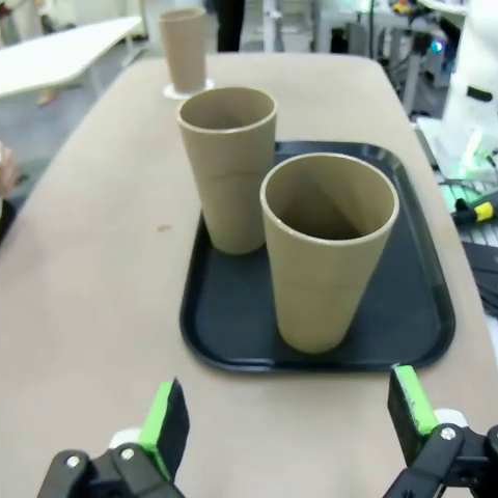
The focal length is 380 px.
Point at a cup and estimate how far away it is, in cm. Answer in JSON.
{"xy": [330, 206], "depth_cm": 28.2}
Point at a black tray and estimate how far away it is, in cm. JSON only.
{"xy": [404, 324], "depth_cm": 34.4}
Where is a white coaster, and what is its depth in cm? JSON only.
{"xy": [168, 92], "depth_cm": 67.4}
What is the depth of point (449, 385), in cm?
30.2
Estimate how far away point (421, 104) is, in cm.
235.4
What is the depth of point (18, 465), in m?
0.252
